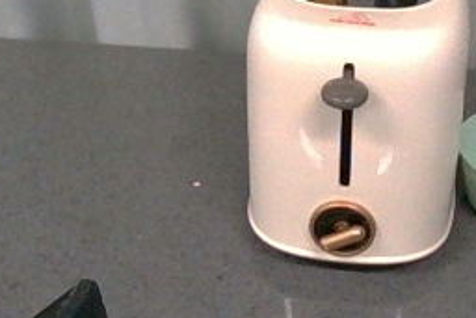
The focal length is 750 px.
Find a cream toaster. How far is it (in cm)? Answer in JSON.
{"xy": [356, 84], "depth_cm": 37.5}
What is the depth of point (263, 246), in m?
0.49
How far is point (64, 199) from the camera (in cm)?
53.7
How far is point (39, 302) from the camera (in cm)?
44.6
